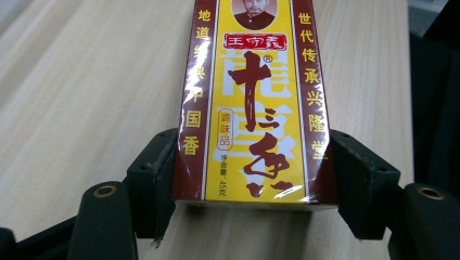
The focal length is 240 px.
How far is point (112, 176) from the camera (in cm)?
10.8
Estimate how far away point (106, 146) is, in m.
0.113
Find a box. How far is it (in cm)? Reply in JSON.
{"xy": [254, 155], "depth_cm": 7.4}
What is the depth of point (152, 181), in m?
0.061
